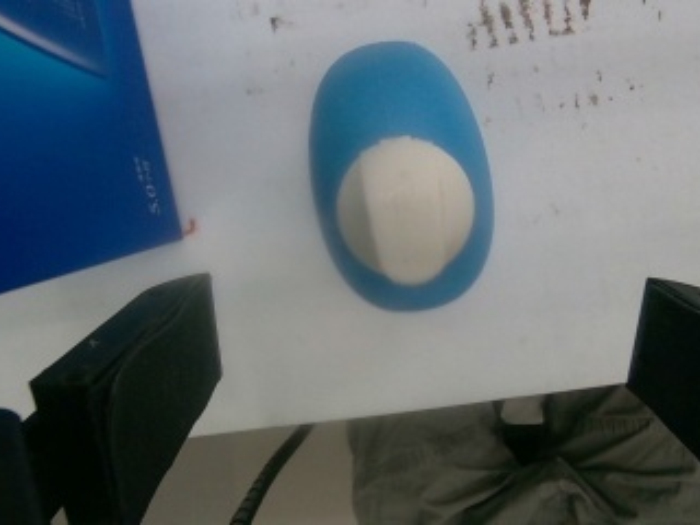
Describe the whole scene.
A white surface with dark scuffs and worn printing holds a blue oval object with a round off-white part, and a darker blue printed item lies at the upper left. Black gripper fingers reach in from the left and right. Beyond the surface's lower edge are a dark cord and some wrinkled grey-green fabric.
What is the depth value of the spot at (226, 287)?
From where the picture was taken, the spot at (226, 287) is about 31.6 centimeters away.
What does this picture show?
A blue oval object with a round off-white part sits on a scuffed white surface, seen between two black gripper fingers.
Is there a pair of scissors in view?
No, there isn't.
